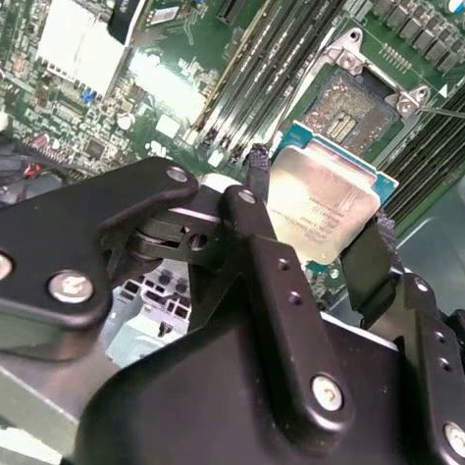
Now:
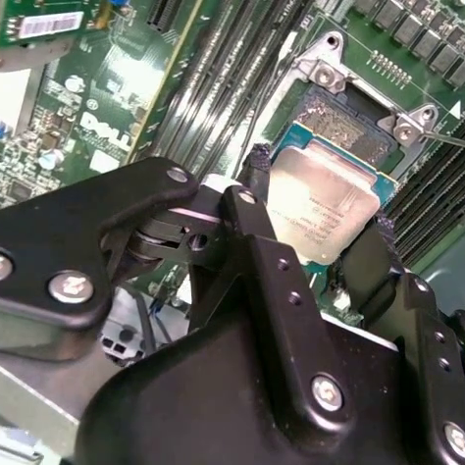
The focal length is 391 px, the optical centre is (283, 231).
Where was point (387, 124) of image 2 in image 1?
[392, 100]
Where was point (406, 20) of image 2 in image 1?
[409, 22]
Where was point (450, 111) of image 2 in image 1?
[439, 91]
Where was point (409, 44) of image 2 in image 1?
[411, 40]
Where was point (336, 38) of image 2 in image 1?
[357, 33]
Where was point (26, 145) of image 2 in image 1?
[106, 109]
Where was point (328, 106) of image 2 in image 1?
[348, 84]
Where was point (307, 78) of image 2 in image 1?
[334, 63]
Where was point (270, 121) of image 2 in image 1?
[303, 96]
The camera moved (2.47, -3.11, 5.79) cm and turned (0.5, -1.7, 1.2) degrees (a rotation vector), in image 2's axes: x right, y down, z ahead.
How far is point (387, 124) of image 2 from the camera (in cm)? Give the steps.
Match in image 1: (392, 100)
Lens distortion: small
Without the rotation = (392, 100) rotated by (-0.5, 1.7, -1.2) degrees = (402, 100)
Parallax in y = 100 - 124 = -24 px
Pixels from centre = 100 - 231 = -131 px
Depth = (focal length * move down - pixels from centre * move ahead) / parallax = (391 * (-3.11) - (-131) * 5.79) / (-24) = (-1216.01 - (-758.49)) / (-24) = -457.52 / (-24) = 19.1 cm
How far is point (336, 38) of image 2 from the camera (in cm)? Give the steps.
Match in image 1: (357, 33)
Lens distortion: small
Without the rotation = (357, 33) rotated by (-0.5, 1.7, -1.2) degrees = (365, 34)
Parallax in x = 365 - 336 = 29 px
Pixels from centre = 365 - 283 = 82 px
Depth = (focal length * move right - pixels from centre * move ahead) / parallax = (391 * 2.47 - 82 * 5.79) / 29 = (965.77 - 474.78) / 29 = 490.99 / 29 = 16.9 cm
